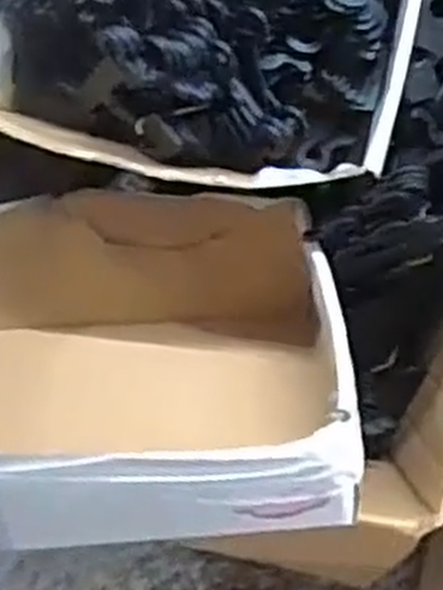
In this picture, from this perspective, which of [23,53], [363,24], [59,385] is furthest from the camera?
[59,385]

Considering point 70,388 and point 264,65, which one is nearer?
point 264,65

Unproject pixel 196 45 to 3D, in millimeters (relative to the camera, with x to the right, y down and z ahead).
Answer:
(-13, -129, 487)

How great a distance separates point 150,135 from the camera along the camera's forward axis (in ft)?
1.716

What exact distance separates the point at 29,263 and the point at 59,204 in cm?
4.2

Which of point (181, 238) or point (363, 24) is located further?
point (181, 238)

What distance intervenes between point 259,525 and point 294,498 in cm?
2.8

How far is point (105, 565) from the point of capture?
824 mm

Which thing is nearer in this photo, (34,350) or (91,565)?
(34,350)

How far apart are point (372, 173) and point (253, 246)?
0.133 meters

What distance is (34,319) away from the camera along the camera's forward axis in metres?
0.629

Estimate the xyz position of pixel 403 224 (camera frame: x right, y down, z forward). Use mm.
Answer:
(103, -40, 533)

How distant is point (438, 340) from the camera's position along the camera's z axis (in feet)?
2.219

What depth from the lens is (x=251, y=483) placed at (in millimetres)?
469

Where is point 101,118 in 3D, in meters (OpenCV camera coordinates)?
(-0.069, -0.102, 0.550)

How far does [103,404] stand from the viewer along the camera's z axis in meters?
0.651

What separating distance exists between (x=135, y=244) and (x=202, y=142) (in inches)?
4.89

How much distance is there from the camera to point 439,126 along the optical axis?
0.597m

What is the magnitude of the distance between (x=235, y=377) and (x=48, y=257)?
0.488 ft

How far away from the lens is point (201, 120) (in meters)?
0.524

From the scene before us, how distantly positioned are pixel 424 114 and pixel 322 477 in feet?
0.825

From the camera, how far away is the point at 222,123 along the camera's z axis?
0.524 meters

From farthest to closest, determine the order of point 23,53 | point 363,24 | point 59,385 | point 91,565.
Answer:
1. point 91,565
2. point 59,385
3. point 23,53
4. point 363,24
